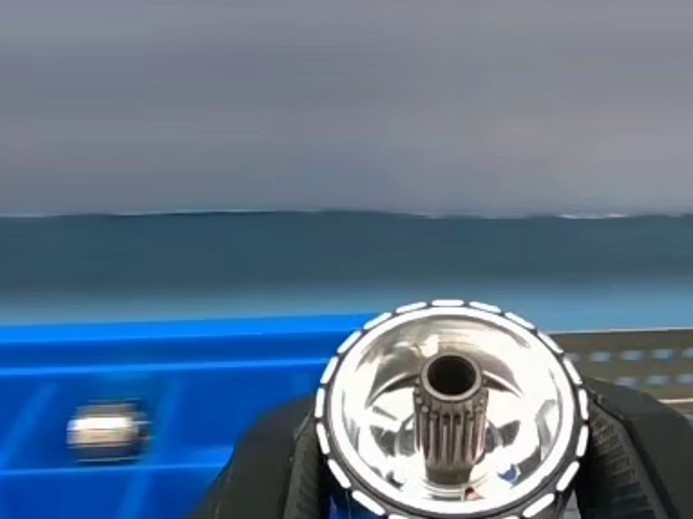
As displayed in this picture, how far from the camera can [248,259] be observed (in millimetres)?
469

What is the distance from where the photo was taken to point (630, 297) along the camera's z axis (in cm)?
42.3

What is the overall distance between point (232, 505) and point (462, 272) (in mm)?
390

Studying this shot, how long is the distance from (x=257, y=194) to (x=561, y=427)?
1.520 feet

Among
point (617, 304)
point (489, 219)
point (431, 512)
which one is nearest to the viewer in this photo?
point (431, 512)

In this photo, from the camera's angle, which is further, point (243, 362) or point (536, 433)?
point (243, 362)

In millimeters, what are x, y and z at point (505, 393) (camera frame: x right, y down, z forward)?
(20, 17, 86)

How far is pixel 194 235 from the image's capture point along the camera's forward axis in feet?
1.643

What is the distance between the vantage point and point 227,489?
0.239 ft

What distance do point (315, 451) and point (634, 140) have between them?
476 mm

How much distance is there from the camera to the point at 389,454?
0.083 meters

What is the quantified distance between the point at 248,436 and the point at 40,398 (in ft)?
0.691

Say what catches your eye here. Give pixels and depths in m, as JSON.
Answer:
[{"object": "metal roller", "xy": [453, 438], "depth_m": 0.080}]

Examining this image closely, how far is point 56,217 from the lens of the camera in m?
0.540

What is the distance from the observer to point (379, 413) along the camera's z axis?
3.40 inches

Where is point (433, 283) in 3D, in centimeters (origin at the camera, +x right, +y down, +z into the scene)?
(5.3, 1.5, 43.8)

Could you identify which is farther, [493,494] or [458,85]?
[458,85]

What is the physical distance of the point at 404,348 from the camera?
91 mm
